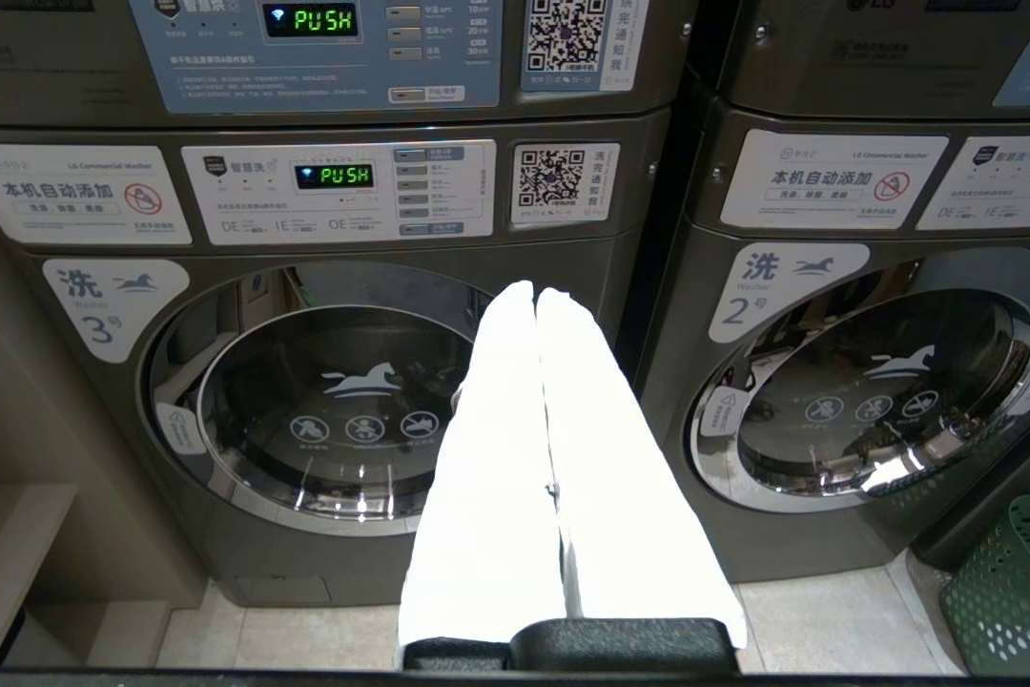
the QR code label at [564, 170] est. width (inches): 3.8
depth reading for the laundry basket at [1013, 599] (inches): 41.3
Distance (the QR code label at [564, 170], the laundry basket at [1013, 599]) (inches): 43.2
